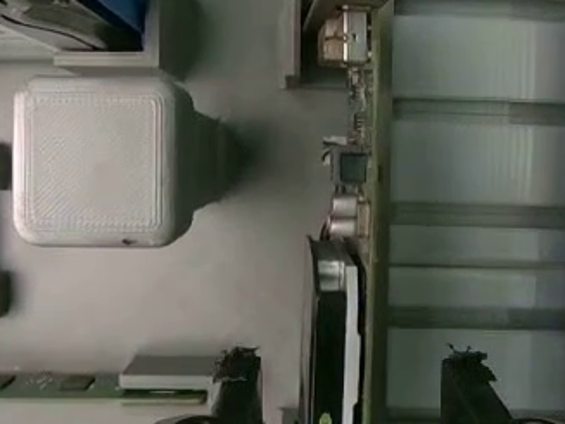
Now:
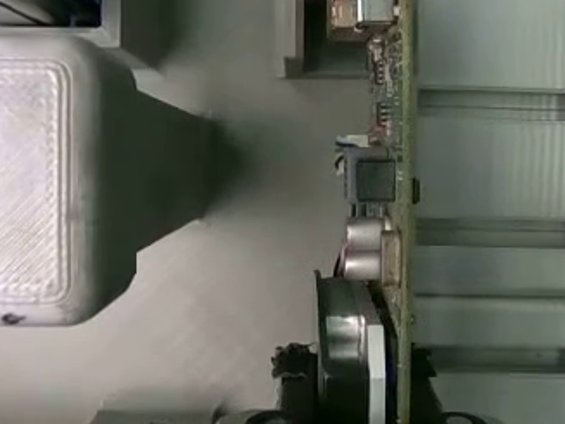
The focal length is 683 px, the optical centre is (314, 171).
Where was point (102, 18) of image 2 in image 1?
[144, 44]
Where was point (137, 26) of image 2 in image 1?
[170, 50]
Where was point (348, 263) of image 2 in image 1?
[332, 226]
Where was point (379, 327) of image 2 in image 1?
[354, 267]
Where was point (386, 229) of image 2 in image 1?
[359, 200]
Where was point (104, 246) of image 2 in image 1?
[178, 201]
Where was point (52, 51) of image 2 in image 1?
[152, 87]
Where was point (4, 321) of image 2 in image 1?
[124, 242]
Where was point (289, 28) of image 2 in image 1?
[289, 53]
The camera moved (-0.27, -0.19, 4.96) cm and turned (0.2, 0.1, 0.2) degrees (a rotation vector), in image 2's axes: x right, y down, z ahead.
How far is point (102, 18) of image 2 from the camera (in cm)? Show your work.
Match in image 1: (144, 44)
Lens distortion: small
With the camera's turn undone = (144, 44) rotated by (-0.2, -0.1, -0.2) degrees = (142, 47)
Shift in x = 142 - 102 = 40 px
Pixels from centre = 142 - 314 = -172 px
Depth = (focal length * move right - pixels from centre * move ahead) / shift = (683 * (-0.27) - (-172) * 4.96) / 40 = (-184.41 - (-853.12)) / 40 = 668.71 / 40 = 16.7 cm
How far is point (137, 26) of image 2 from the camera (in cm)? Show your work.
Match in image 1: (170, 50)
Lens distortion: small
With the camera's turn undone = (170, 50) rotated by (-0.2, -0.1, -0.2) degrees = (168, 53)
Shift in x = 168 - 137 = 31 px
Pixels from centre = 168 - 314 = -146 px
Depth = (focal length * move right - pixels from centre * move ahead) / shift = (683 * (-0.27) - (-146) * 4.96) / 31 = (-184.41 - (-724.16)) / 31 = 539.75 / 31 = 17.4 cm
